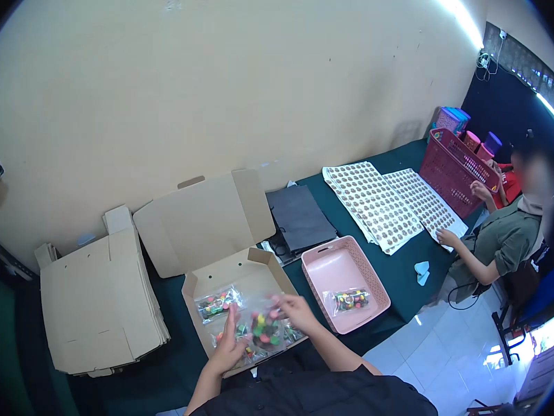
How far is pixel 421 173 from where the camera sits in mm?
1139

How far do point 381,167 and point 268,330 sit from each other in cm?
112.1

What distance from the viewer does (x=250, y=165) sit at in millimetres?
778

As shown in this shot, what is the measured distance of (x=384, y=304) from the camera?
62.3 centimetres

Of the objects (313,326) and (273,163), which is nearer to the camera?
(313,326)

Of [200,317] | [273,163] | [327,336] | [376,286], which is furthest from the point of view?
[273,163]

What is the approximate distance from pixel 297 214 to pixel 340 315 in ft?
1.41

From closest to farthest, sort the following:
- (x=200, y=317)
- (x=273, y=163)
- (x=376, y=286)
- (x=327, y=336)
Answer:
(x=327, y=336) → (x=200, y=317) → (x=376, y=286) → (x=273, y=163)

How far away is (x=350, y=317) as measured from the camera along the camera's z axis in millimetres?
622

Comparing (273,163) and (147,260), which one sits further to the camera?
(273,163)

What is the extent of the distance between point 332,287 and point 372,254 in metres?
0.22

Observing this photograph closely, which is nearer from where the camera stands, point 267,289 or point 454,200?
point 267,289

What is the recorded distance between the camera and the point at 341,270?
76.4 centimetres

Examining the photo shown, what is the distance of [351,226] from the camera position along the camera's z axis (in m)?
0.86

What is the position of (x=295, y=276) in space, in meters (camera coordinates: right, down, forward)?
(0.069, 0.252, 0.752)

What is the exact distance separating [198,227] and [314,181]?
1.940 ft

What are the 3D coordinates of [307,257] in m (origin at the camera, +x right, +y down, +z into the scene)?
(0.112, 0.182, 0.772)

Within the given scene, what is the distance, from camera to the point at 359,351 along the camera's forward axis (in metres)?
0.72

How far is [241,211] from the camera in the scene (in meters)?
0.79

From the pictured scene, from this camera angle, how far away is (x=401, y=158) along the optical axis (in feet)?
4.23

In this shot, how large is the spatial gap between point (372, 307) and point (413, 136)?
1.41m

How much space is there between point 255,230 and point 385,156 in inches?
40.65

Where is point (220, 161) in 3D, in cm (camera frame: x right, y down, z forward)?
(-20.5, -17.0, 74.1)
